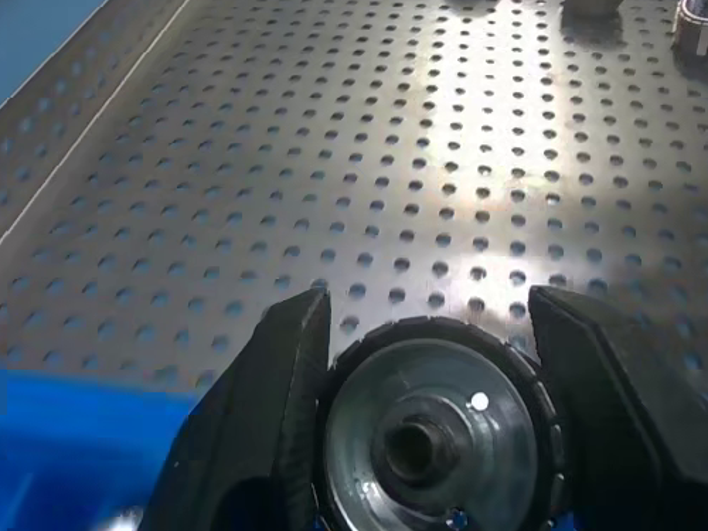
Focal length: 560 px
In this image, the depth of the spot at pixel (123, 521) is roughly 14cm.
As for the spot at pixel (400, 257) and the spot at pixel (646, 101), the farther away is the spot at pixel (646, 101).
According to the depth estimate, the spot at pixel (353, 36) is 34cm from the camera.
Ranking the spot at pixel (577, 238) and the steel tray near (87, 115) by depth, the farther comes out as the steel tray near (87, 115).
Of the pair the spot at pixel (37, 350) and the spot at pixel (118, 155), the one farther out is the spot at pixel (118, 155).
